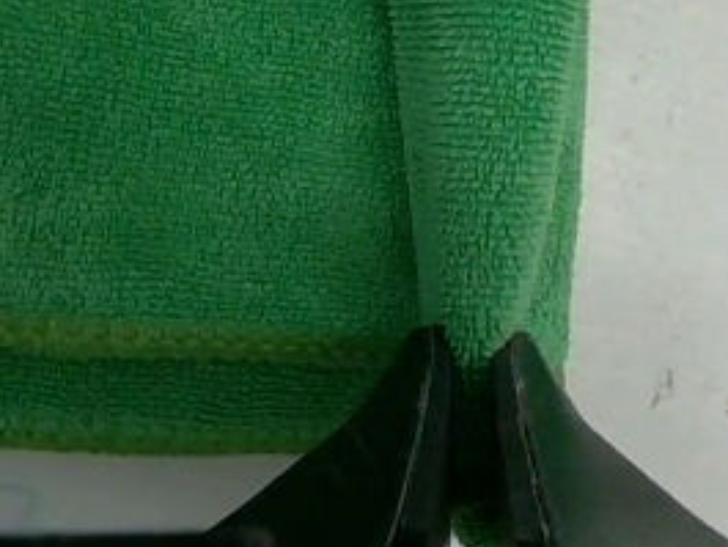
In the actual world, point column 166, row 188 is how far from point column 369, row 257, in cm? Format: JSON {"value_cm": 3.0}
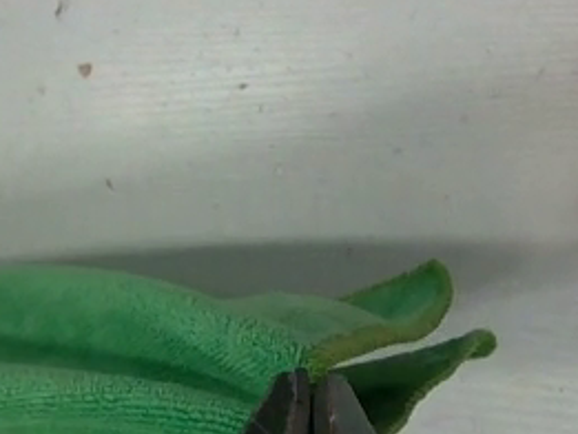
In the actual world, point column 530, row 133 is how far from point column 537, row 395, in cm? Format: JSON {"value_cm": 9.3}
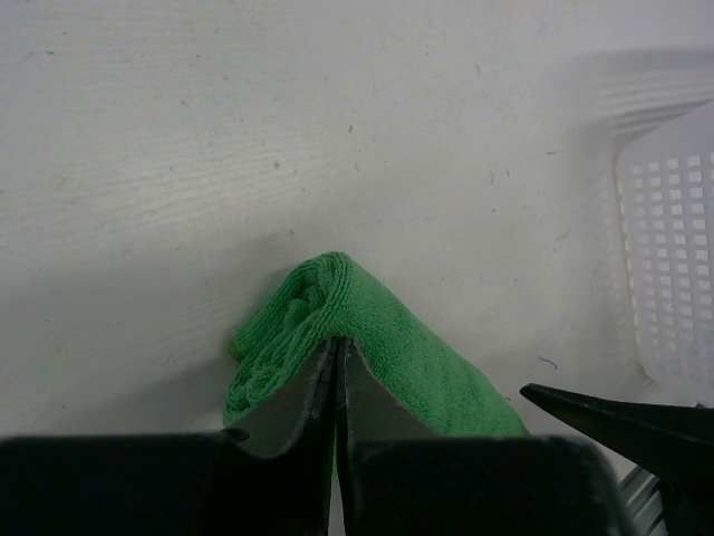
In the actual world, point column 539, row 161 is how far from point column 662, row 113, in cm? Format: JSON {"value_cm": 18.3}
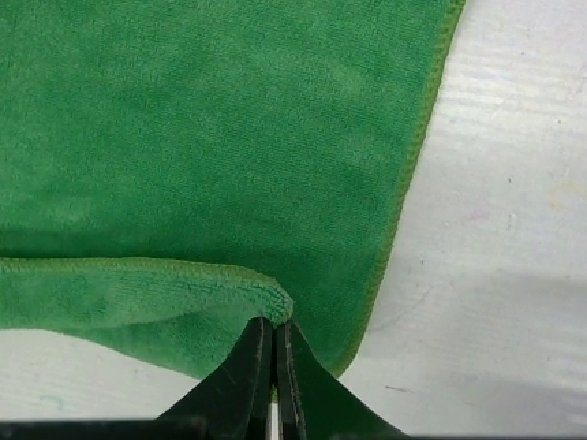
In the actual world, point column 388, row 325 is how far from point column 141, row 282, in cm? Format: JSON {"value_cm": 10.7}
